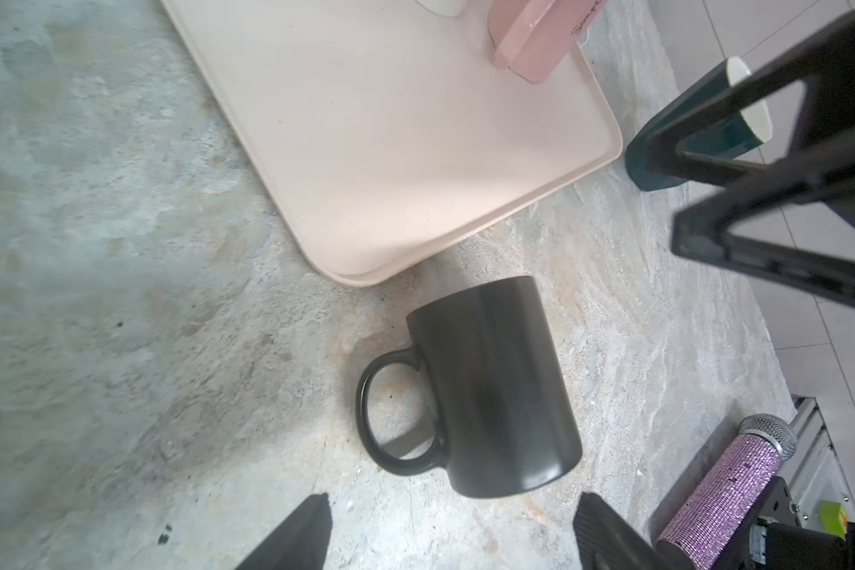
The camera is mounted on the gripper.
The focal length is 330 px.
Would the pink mug at (x=534, y=28) need a longer hook than the handle at (x=425, y=462) to pull it in to the camera?
Answer:
yes
Does the pink mug at (x=534, y=28) fail to be farther from the lens than the handle at (x=425, y=462)?
Answer:
no
Scanning the photo from top to bottom, do you reach the handle at (x=425, y=462) before the pink mug at (x=534, y=28)?
Answer:
no
With y measured downward from the top of the image, whose center has the lower y number, the pink mug at (x=534, y=28) or the handle at (x=425, y=462)?
Answer:
the pink mug
